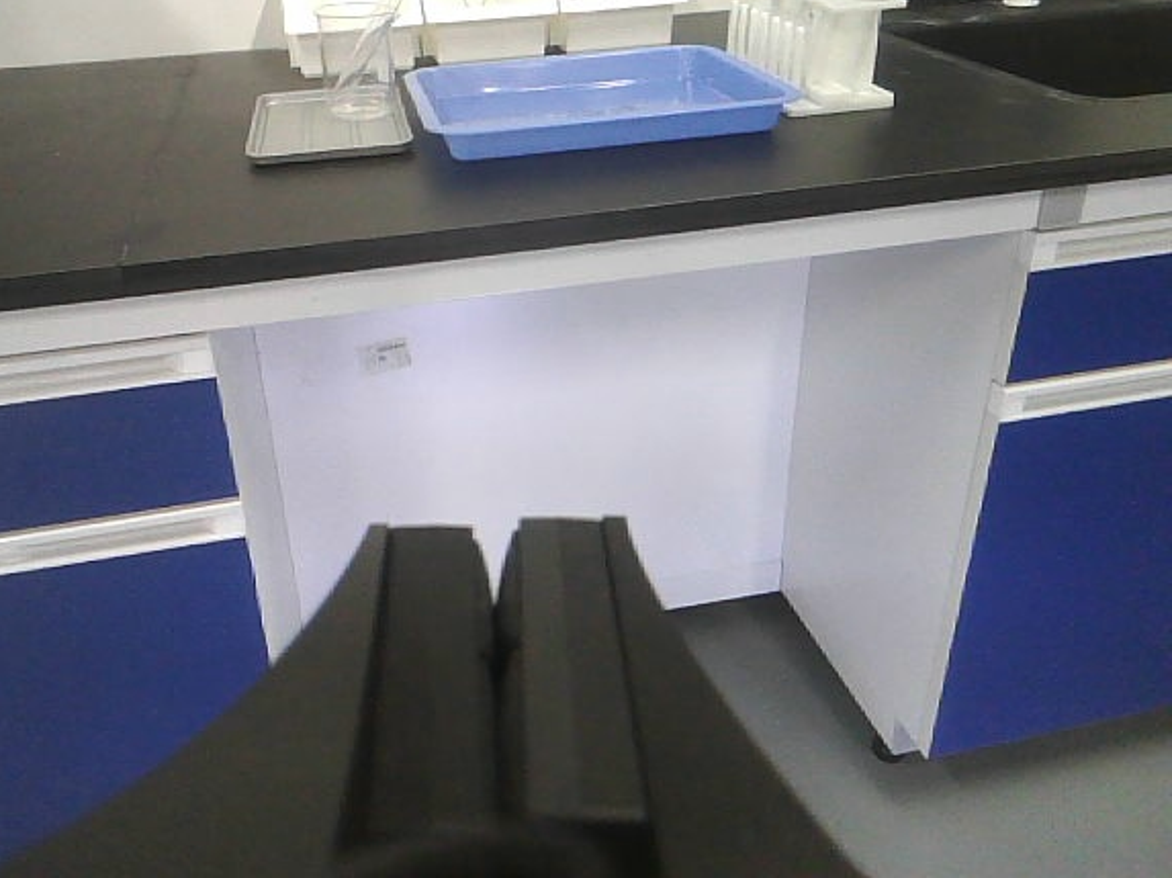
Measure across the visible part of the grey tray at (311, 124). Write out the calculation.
Real size ~ 14.4 cm
Opposite edges: (250, 129), (405, 118)
Size in the image = sqrt((405 - 250)**2 + (129 - 118)**2) = 155 px
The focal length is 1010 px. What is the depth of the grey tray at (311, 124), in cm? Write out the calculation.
Depth = focal length * real size / size in the image = 1010 * 14.4 / 155 = 93.8 cm
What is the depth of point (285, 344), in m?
1.117
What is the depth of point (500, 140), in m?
0.830
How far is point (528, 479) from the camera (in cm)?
126.0
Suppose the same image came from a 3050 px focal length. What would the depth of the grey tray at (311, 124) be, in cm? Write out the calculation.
Depth = focal length * real size / size in the image = 3050 * 14.4 / 155 = 283.4 cm
